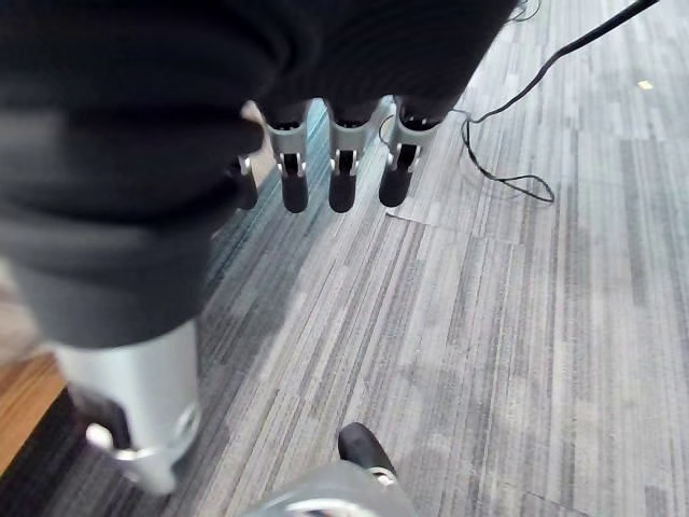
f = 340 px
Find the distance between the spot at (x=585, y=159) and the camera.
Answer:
0.850 meters
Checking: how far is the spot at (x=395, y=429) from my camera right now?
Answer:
0.564 meters
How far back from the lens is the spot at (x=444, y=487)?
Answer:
0.518 meters
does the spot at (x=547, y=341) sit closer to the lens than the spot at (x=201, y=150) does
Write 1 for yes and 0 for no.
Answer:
0
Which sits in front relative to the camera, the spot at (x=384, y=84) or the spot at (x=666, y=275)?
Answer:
The spot at (x=384, y=84)
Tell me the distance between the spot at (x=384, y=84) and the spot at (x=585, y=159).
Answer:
1.018 meters
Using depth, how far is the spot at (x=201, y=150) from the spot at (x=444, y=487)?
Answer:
0.604 meters
